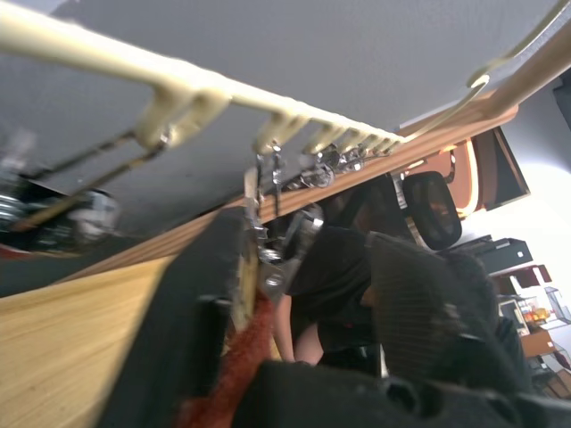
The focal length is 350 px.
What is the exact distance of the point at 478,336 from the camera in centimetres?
5.7

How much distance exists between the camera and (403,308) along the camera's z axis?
7.6cm

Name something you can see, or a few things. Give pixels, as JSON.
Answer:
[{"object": "metal clip", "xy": [274, 278]}]

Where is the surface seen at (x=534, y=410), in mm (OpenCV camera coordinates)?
(35, 27, 48)

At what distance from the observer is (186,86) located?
10.2cm

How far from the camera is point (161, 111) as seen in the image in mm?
108

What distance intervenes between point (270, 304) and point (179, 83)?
0.243ft

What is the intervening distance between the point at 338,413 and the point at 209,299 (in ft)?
0.10

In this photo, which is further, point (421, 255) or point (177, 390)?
point (421, 255)

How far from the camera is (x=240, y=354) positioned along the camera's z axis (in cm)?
7.2

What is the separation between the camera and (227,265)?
7.0cm

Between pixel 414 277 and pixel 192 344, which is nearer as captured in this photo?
pixel 192 344

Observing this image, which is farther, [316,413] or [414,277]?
[414,277]

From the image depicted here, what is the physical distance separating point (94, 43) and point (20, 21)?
1.5cm

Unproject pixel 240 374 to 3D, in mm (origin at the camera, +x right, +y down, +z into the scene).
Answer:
(-8, 28, 60)

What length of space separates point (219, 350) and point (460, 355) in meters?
0.04

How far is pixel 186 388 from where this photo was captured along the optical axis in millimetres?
51

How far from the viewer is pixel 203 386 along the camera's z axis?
0.06m
